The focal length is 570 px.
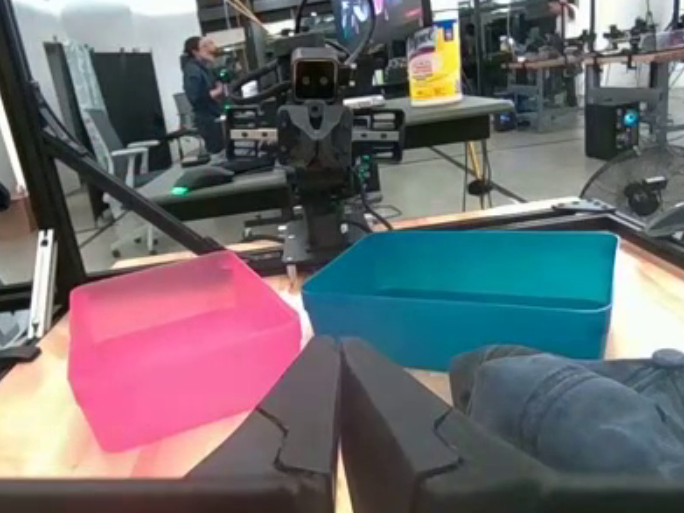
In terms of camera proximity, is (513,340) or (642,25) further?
(642,25)

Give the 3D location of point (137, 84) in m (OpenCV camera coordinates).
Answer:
(-1.825, -1.524, 4.913)

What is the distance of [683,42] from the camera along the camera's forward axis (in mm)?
4798

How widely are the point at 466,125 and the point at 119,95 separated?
14.222ft

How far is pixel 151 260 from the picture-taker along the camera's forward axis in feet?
2.847

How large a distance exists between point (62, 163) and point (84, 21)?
5015 millimetres

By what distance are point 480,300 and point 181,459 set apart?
351mm

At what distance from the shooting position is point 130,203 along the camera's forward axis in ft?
2.426

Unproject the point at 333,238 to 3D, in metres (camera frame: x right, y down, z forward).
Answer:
(-0.014, -0.023, 0.769)

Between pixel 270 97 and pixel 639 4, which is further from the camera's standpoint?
pixel 639 4

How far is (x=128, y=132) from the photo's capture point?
15.134 ft

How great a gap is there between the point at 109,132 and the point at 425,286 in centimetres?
425.0

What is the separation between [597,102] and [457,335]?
16.561ft

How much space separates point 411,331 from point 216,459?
42.6 cm

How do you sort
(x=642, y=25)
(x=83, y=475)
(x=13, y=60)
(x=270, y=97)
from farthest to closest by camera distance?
(x=642, y=25)
(x=13, y=60)
(x=270, y=97)
(x=83, y=475)

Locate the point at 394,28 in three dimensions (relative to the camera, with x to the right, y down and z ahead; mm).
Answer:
(99, -444, 1130)

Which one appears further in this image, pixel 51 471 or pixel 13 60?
pixel 13 60

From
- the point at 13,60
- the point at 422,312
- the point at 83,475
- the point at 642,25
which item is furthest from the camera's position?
the point at 642,25

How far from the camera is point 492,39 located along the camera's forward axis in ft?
18.234

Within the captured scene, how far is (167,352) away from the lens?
1.882ft

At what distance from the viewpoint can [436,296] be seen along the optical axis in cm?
63.7

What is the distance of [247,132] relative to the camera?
592mm

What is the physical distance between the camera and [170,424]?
1.407ft
